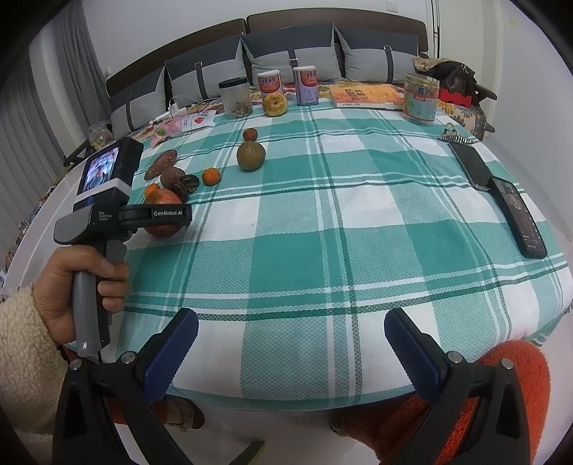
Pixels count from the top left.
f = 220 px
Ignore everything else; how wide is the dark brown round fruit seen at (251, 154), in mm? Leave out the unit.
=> 46
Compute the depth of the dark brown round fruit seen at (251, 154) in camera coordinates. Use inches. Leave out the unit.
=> 12.7
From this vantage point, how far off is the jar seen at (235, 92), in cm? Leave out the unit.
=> 49.0
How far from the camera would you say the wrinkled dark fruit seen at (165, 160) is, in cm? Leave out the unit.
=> 39.9
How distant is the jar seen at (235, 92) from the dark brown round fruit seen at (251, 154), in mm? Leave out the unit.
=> 338
